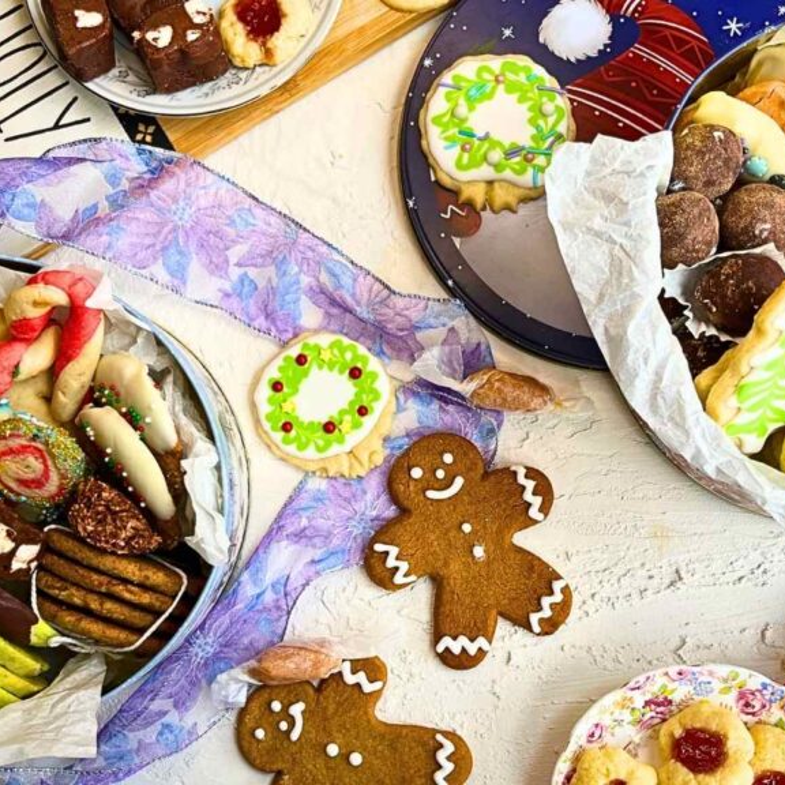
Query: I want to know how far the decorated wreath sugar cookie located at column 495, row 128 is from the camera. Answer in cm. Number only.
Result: 61.8
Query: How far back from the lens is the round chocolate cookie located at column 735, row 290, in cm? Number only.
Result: 53.6
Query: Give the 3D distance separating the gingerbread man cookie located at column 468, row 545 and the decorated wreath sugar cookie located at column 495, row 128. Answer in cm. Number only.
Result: 16.8
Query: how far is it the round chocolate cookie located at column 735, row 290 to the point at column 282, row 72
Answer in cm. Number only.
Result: 20.4
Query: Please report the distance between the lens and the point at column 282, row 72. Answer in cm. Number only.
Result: 61.2
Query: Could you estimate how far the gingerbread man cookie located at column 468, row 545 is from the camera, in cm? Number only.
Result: 61.4
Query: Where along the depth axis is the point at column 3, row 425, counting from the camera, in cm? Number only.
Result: 56.1
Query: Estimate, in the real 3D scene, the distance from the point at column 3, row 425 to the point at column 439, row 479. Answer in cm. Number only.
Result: 17.1
